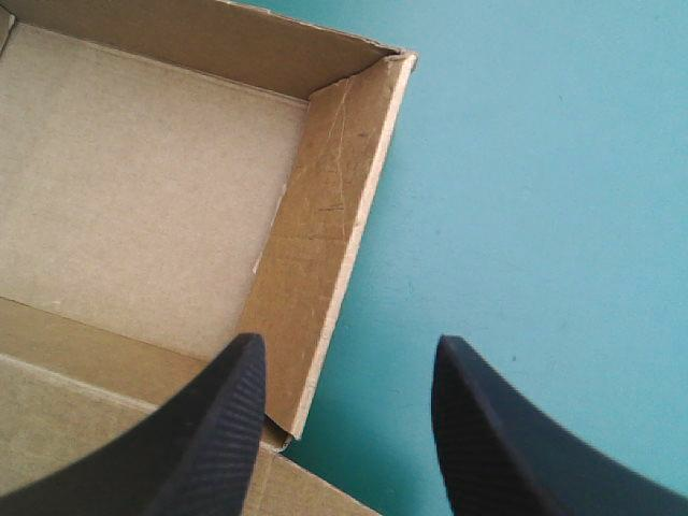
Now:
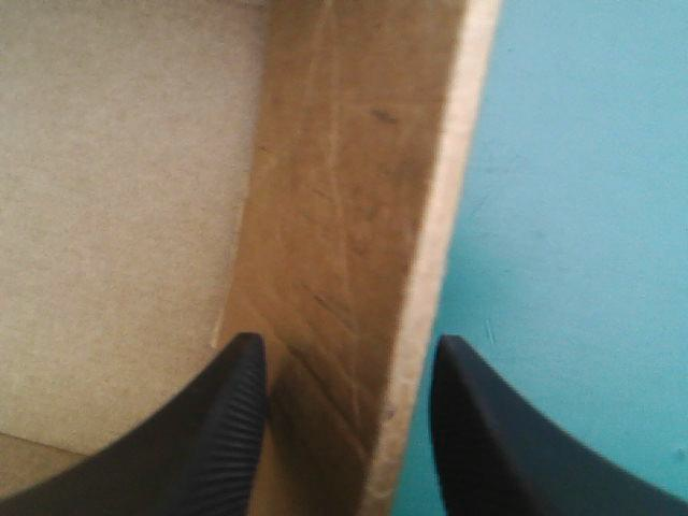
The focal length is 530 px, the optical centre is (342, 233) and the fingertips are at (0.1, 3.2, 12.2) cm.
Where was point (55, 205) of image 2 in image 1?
[176, 199]
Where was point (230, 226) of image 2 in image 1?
[273, 216]
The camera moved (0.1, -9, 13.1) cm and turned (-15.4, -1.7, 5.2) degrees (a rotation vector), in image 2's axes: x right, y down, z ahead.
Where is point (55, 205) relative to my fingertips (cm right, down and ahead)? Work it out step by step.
Match in image 1: (176, 199)
Lens distortion: small
Corrected for the turn = (176, 199) rotated by (15.4, 1.7, -5.2) degrees = (176, 67)
Shift in y = 67 − 205 = -138 px
Pixels from centre = 67 − 233 = -166 px
Depth = (focal length × move down − pixels from centre × move ahead) / shift = (530 × (-9) − (-166) × 13.1) / (-138) = (-4770 − (-2174.6)) / (-138) = -2595.4 / (-138) = 18.8 cm
Right of the camera = (x − centre x) × depth / focal length = (55 − 342) × 18.8 / 530 = -10.2 cm
Down from the camera = (y − centre y) × depth / focal length = (205 − 233) × 18.8 / 530 = -1.0 cm
Offset = (right, down, depth) − fingertips = (-10.2, -1.0, 18.8) − (0.1, 3.2, 12.2) = (-10.3, -4.2, 6.6) cm
Would closing now pinch that exact spot? no
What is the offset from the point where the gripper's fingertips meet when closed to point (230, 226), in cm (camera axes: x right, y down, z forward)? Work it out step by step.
Match in image 1: (273, 216)
Lens distortion: small
Corrected for the turn = (273, 216) rotated by (15.4, 1.7, -5.2) degrees = (278, 75)
Shift in y = 75 − 226 = -151 px
Pixels from centre = 75 − 233 = -158 px
Depth = (focal length × move down − pixels from centre × move ahead) / shift = (530 × (-9) − (-158) × 13.1) / (-151) = (-4770 − (-2069.8)) / (-151) = -2700.2 / (-151) = 17.9 cm
Right of the camera = (x − centre x) × depth / focal length = (230 − 342) × 17.9 / 530 = -3.8 cm
Down from the camera = (y − centre y) × depth / focal length = (226 − 233) × 17.9 / 530 = -0.2 cm
Offset = (right, down, depth) − fingertips = (-3.8, -0.2, 17.9) − (0.1, 3.2, 12.2) = (-3.9, -3.4, 5.7) cm
Would closing now pinch that exact spot? no
